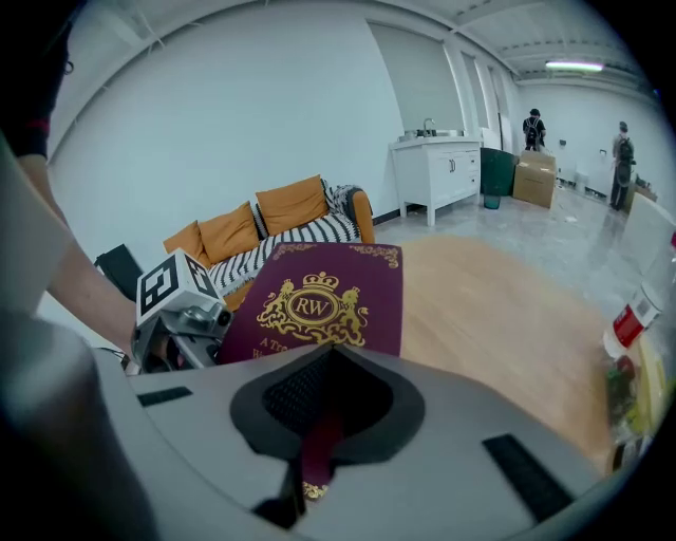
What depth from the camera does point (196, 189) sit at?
1.024 metres

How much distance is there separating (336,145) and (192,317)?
5.337 ft

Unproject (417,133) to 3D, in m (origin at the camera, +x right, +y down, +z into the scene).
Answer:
(0.904, -1.477, 1.317)

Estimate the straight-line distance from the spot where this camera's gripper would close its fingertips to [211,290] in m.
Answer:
0.150

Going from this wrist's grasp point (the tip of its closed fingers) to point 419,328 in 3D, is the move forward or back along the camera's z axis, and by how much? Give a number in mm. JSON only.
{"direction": "forward", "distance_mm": 143}

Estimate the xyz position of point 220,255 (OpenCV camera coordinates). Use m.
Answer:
(-0.905, -0.105, 1.097)

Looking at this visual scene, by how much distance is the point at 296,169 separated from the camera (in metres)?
1.243

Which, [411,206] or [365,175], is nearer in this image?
[365,175]

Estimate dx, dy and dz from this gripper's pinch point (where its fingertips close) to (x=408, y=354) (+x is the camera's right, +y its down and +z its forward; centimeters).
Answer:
(12.2, 8.3, 11.4)

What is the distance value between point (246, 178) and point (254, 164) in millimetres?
131

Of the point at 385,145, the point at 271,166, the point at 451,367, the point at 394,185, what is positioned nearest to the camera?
the point at 451,367

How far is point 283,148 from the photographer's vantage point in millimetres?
1126

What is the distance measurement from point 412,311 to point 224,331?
30.2cm

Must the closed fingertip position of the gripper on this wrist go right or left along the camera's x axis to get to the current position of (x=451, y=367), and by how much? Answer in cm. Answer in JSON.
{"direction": "right", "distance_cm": 17.7}

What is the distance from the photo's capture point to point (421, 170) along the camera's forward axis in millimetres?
1184

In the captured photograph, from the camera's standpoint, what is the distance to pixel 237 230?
41.78 inches

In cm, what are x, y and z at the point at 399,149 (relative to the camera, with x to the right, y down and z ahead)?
(62.6, -115.3, 127.0)

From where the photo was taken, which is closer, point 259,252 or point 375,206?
point 259,252

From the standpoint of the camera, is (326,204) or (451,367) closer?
(451,367)

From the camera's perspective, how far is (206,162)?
0.955 metres

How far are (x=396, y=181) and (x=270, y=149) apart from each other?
129.1 centimetres

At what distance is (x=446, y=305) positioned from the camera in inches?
10.38

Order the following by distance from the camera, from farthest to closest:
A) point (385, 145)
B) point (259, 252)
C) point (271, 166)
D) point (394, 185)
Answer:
point (394, 185) → point (385, 145) → point (271, 166) → point (259, 252)

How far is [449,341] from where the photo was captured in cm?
21.1

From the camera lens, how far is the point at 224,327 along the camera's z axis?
0.504ft

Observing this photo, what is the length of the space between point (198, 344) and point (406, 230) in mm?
1663

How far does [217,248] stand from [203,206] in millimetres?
450
